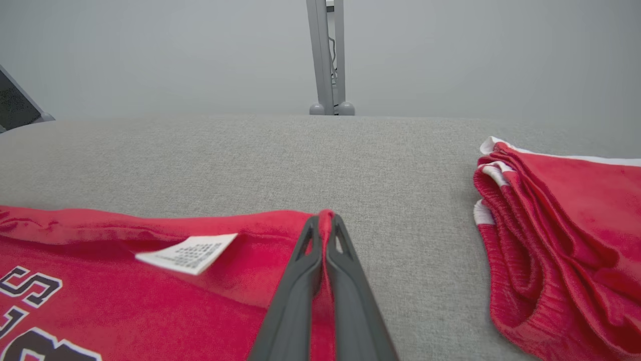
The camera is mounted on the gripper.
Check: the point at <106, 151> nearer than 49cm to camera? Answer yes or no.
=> Yes
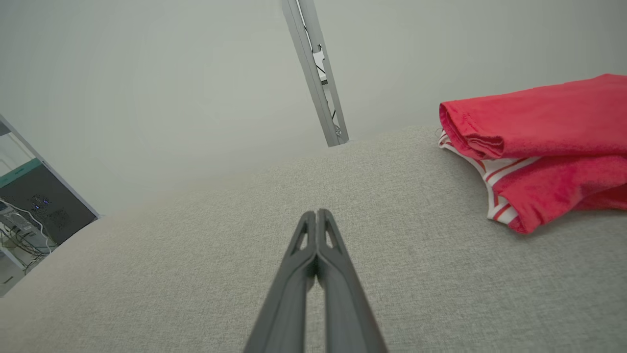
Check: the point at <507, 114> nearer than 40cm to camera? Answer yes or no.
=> Yes
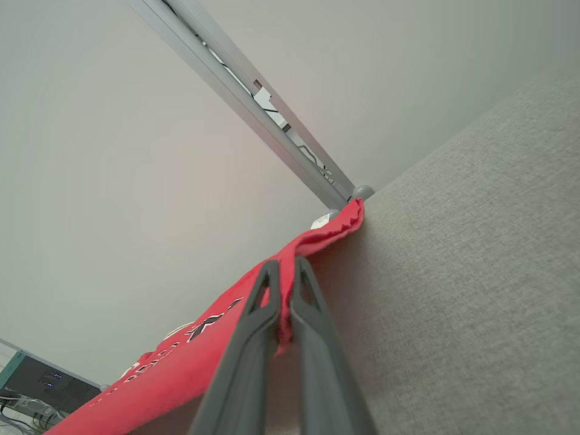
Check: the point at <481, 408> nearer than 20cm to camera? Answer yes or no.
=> Yes
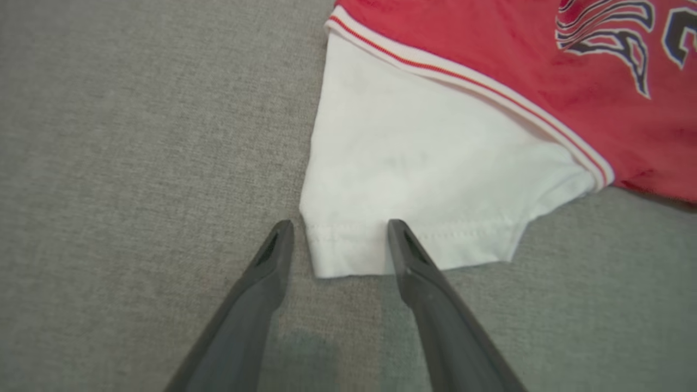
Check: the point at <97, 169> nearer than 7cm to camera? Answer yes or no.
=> No
